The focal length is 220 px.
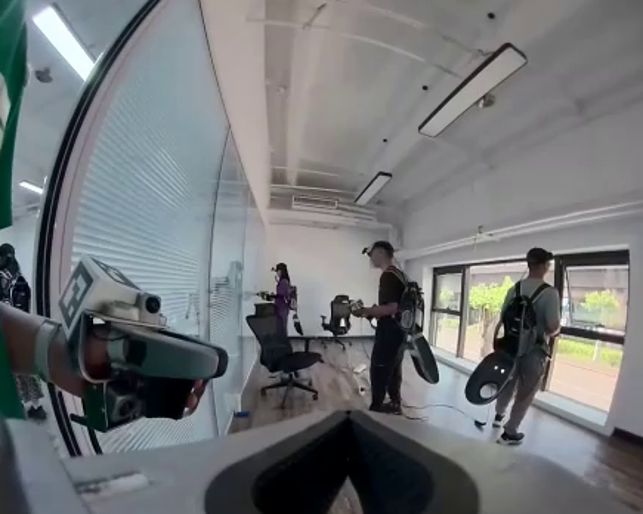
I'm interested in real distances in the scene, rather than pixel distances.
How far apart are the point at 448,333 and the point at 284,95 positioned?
482.0 cm

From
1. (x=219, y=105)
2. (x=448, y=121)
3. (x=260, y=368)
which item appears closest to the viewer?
(x=219, y=105)

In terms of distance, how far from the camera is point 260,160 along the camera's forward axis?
3.363 m

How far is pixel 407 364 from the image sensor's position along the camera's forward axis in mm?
3218

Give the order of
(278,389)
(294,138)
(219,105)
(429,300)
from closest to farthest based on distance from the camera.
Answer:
(219,105)
(278,389)
(294,138)
(429,300)

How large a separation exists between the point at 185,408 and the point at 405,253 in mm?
4932

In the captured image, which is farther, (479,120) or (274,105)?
(274,105)

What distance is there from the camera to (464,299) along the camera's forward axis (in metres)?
3.490

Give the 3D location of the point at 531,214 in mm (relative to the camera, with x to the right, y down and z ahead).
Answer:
(2570, -648, 2121)

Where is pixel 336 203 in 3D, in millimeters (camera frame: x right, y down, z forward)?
(319, -1221, 5070)

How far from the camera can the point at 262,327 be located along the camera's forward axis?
235.0 cm

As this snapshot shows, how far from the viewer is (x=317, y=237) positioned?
201.86 inches

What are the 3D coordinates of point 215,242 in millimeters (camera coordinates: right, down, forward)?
(-841, -127, 1739)

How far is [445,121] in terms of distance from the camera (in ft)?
6.340

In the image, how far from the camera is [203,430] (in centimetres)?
105.5

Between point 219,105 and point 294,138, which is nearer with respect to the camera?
point 219,105

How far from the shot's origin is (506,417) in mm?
1430

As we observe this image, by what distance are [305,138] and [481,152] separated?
2764mm

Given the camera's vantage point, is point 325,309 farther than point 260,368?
Yes

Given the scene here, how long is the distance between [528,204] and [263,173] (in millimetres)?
3951

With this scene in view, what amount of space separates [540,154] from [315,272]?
446.5 cm

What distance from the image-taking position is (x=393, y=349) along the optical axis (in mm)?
1742

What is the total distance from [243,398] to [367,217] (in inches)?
169.79
